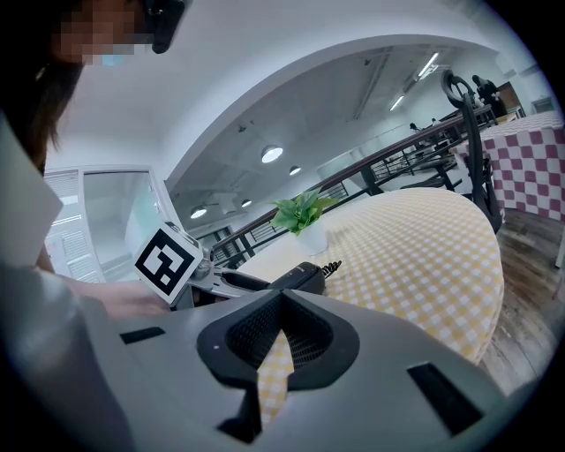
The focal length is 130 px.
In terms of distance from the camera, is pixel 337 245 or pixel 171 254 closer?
pixel 171 254

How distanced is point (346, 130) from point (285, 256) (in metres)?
6.45

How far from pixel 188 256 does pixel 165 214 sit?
1821 millimetres

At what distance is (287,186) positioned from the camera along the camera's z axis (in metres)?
6.37

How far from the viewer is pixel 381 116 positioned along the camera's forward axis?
4.06 meters

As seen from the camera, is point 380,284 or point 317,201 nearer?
point 380,284

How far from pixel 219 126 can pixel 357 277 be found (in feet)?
5.81

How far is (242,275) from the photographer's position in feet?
0.71

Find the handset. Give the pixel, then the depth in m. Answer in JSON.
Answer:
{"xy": [299, 278], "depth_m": 0.188}

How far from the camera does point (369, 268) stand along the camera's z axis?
215 millimetres

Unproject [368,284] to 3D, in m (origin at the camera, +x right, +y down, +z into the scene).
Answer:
(0.141, 0.097, 0.183)

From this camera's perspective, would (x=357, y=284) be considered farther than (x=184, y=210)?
No

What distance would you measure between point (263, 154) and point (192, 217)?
2786 millimetres

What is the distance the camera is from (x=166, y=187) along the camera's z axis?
62.34 inches

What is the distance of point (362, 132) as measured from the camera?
465.9cm

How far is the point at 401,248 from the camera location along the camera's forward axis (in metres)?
0.20

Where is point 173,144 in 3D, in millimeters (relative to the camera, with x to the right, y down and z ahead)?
(-1464, -1091, 1336)

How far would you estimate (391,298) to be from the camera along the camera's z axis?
0.441 ft
